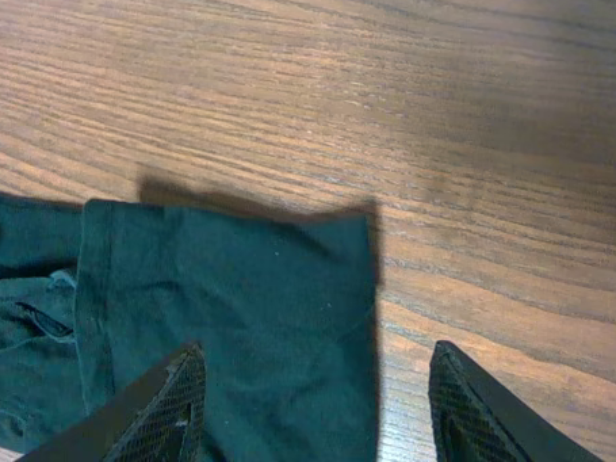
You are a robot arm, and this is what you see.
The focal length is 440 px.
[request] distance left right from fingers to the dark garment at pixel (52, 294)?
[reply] left 16.5 centimeters
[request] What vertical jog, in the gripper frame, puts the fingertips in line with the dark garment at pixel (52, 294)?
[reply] down 8.5 centimeters
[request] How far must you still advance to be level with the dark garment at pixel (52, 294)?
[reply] 15.3 centimeters
